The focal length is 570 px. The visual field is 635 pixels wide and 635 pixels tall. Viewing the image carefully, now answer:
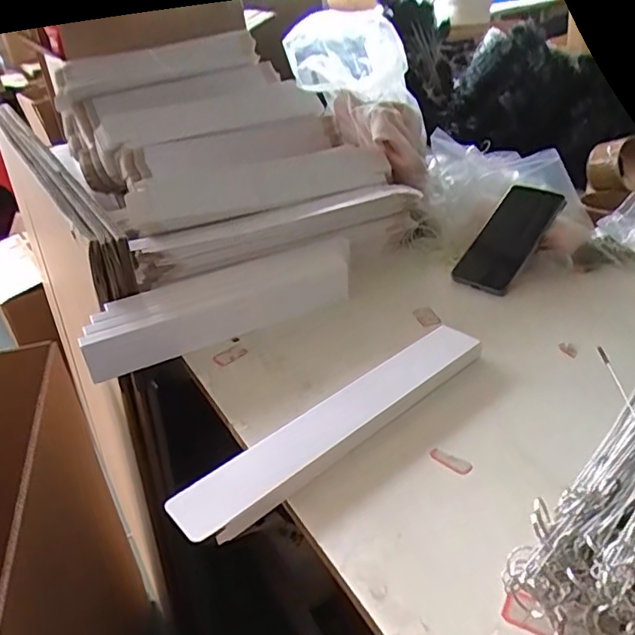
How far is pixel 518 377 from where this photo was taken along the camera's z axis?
0.55 m

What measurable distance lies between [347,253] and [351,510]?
0.36 m

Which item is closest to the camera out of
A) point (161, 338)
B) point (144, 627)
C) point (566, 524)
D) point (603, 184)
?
point (566, 524)

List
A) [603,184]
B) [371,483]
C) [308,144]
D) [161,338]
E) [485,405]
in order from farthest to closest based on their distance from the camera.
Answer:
1. [308,144]
2. [603,184]
3. [161,338]
4. [485,405]
5. [371,483]

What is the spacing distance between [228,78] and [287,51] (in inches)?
4.05

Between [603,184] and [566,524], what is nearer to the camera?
[566,524]

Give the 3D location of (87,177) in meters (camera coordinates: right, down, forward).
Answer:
(-0.411, -0.250, 1.028)

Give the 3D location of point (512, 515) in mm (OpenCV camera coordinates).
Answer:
(144, 146, 423)

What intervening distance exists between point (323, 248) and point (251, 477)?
0.33 m

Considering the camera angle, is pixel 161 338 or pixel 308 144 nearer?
pixel 161 338

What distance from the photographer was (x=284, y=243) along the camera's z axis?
0.71 meters

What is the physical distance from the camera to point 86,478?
3.638 ft

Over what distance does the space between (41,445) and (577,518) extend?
972 millimetres

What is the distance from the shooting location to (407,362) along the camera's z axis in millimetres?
560

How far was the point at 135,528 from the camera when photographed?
4.039ft

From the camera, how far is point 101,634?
3.754 ft

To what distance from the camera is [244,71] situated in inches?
36.65

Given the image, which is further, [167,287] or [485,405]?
[167,287]

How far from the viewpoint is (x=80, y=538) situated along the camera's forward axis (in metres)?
1.13

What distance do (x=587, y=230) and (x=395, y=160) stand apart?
265 mm

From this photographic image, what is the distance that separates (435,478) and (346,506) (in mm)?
76

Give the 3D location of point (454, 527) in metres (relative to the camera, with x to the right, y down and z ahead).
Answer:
(0.101, 0.155, 0.425)

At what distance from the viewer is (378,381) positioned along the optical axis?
1.786 ft
